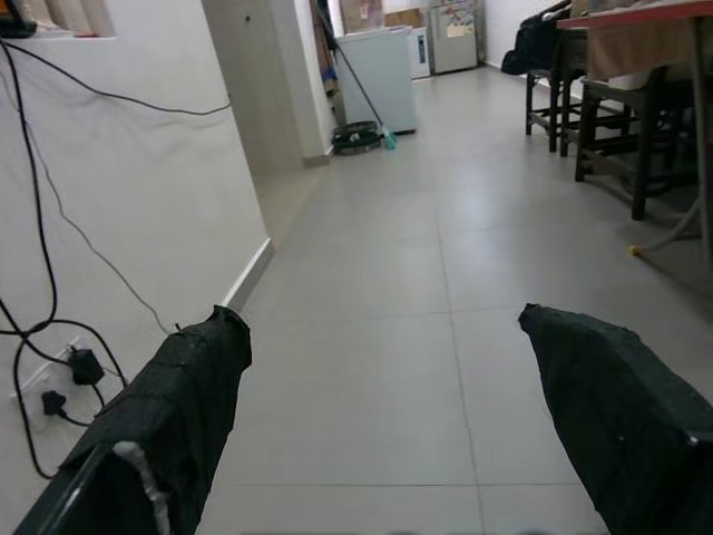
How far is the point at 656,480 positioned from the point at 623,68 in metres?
1.396

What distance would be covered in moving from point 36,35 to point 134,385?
0.932 metres

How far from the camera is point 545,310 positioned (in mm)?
99

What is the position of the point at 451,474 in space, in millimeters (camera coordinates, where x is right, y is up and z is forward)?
(168, -379, 828)

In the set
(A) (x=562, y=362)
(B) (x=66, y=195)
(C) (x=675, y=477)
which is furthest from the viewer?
(B) (x=66, y=195)

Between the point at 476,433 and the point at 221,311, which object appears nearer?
the point at 221,311

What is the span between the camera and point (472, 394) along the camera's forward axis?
968 mm

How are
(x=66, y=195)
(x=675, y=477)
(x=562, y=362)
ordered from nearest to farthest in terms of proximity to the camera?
(x=675, y=477), (x=562, y=362), (x=66, y=195)

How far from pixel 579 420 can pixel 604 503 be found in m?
0.014

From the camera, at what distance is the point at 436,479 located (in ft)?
2.699

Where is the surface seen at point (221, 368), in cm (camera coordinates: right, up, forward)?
(-2.7, -2.0, 8.7)

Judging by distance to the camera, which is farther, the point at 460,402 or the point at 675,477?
the point at 460,402

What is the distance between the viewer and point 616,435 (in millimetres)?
73

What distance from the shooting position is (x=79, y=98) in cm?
83.8

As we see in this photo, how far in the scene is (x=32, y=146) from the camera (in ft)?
2.366

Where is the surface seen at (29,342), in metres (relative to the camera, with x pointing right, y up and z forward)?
(-0.499, -0.116, 0.687)

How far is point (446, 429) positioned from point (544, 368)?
87.3 centimetres

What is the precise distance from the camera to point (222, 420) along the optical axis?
8.6 cm

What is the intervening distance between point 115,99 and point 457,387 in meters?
0.938

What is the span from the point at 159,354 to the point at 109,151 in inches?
38.55

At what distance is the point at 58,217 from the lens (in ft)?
2.496

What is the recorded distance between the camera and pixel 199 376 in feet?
0.254

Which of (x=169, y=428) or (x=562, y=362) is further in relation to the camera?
(x=562, y=362)
